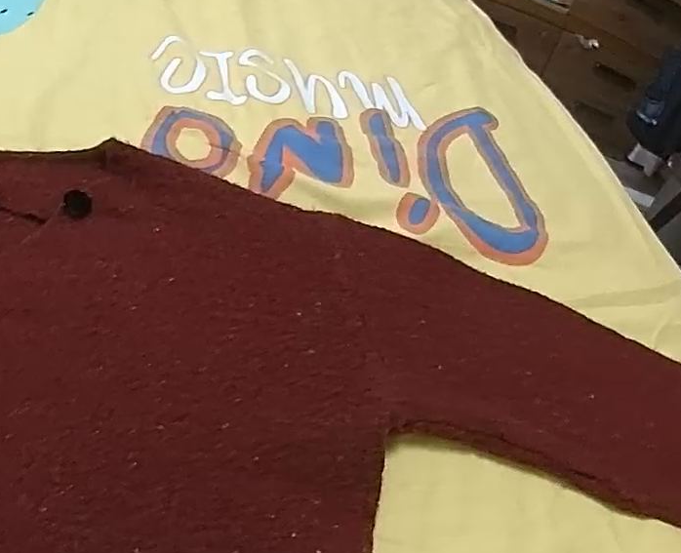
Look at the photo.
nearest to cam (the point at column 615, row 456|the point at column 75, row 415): The point at column 75, row 415
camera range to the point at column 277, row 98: 22.0 in
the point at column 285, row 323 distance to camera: 13.9 in
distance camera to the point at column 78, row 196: 15.0 in
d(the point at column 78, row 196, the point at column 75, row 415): 6.5 in
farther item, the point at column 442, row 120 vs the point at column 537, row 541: The point at column 442, row 120
